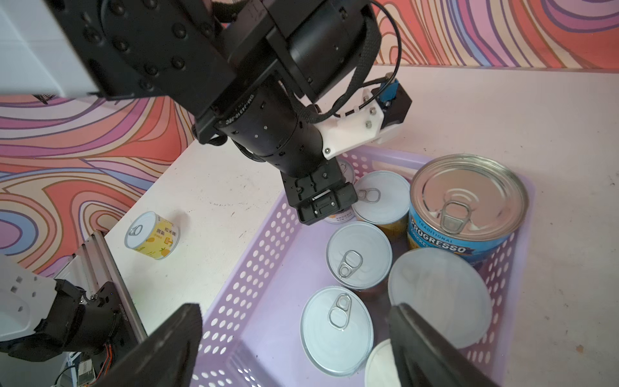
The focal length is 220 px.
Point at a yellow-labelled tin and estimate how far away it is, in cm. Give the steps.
Position in the image: (151, 237)
Edge pixels: (131, 224), (173, 248)
Size in the image = sqrt((173 - 131)^2 + (248 - 224)^2) = 48 px
Actual size ≈ 9.5 cm
Distance = focal length * actual size / size in the image = 220 * 9.5 / 48 = 43.5 cm
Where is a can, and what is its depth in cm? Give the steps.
Position in the image: (469, 198)
Edge pixels: (454, 252), (479, 156)
Size in the image = sqrt((479 - 454)^2 + (252 - 156)^2) = 99 px
Actual size ≈ 9.0 cm
Distance = focal length * actual size / size in the image = 220 * 9.0 / 99 = 20.0 cm
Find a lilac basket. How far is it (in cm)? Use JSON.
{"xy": [250, 353], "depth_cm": 29.7}
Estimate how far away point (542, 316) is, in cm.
22.0
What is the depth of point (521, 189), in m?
0.183
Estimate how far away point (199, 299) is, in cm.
36.9
